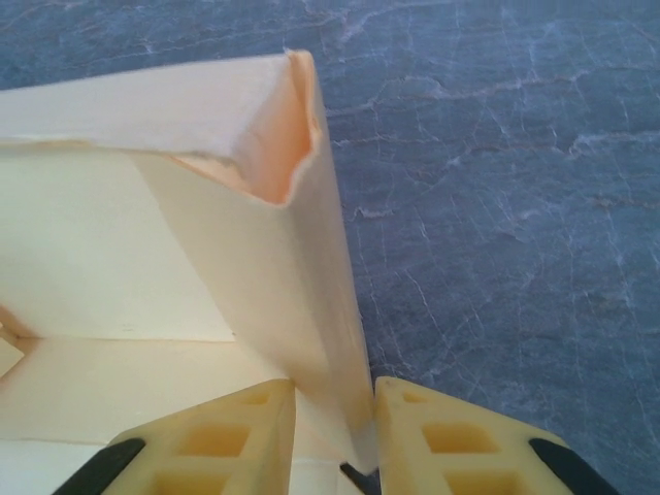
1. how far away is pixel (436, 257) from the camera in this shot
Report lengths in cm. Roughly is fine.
16
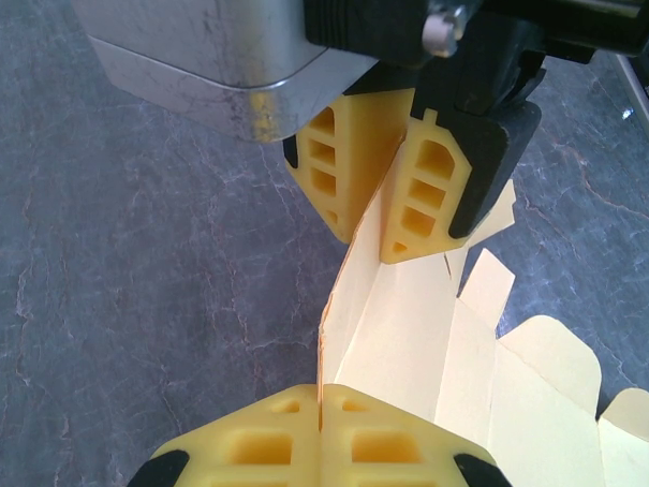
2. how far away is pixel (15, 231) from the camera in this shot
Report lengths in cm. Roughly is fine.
33
